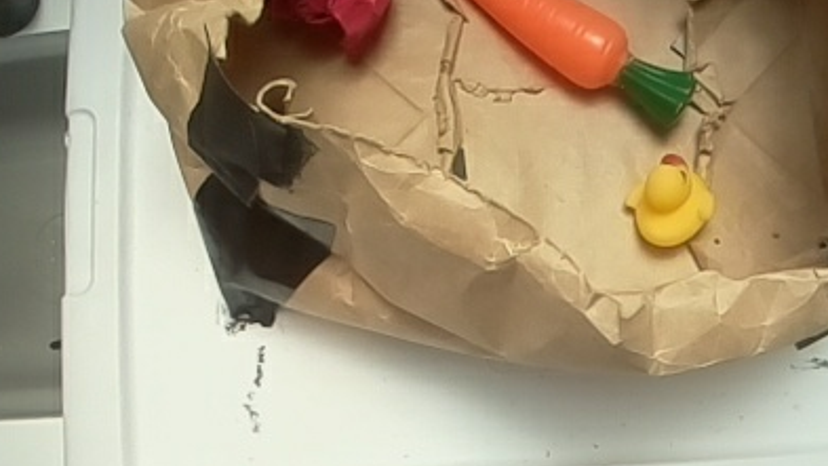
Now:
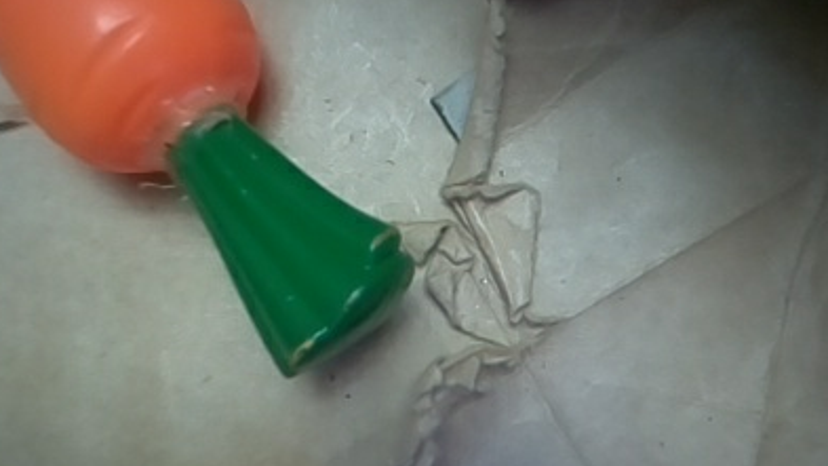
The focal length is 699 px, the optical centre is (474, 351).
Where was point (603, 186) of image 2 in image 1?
[735, 56]
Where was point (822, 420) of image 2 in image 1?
out of view
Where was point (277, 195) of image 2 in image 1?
[654, 74]
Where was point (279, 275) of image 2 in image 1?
[662, 93]
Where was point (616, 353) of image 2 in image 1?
[756, 106]
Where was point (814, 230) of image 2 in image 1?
[808, 49]
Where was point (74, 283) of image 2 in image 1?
[577, 132]
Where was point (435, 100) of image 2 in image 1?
[672, 46]
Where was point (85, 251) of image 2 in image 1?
[577, 122]
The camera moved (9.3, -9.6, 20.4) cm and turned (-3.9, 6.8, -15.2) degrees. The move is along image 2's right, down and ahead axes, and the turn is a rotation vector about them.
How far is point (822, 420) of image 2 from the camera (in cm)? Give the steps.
Same point in image 1: out of view, so can't triangulate
Depth by eye: about 9.9 cm
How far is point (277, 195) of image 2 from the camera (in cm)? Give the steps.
Same point in image 1: (654, 74)
Lens distortion: small
Without the rotation = (654, 74) rotated by (3.9, -6.8, 15.2) degrees = (644, 74)
Shift in x = 644 - 277 = 367 px
Pixels from centre = 644 - 474 = 170 px
Depth = (focal length * move right - pixels from centre * move ahead) / shift = (699 * 9.3 - 170 * 20.4) / 367 = (6500.7 - 3468) / 367 = 3032.7 / 367 = 8.3 cm
